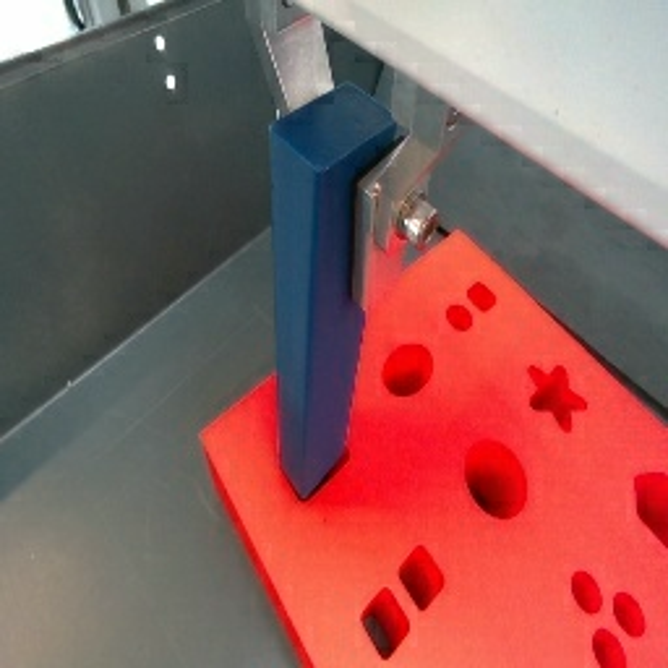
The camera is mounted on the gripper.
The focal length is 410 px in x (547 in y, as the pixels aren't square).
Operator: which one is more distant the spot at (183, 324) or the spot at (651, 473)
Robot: spot at (183, 324)
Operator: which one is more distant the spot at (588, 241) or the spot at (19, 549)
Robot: spot at (588, 241)
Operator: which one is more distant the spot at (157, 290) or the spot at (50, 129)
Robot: spot at (157, 290)
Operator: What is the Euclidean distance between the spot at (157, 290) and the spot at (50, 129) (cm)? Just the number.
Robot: 10.9
